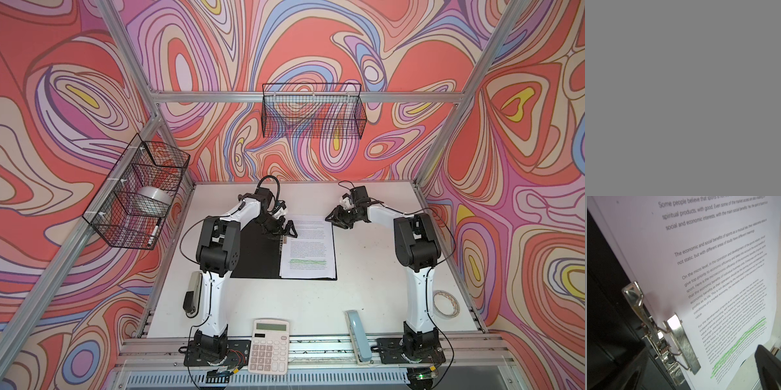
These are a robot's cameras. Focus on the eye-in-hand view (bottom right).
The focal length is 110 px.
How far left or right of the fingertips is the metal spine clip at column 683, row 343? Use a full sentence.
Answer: The side offset from the fingertips to the metal spine clip at column 683, row 343 works out to 13mm to the left.
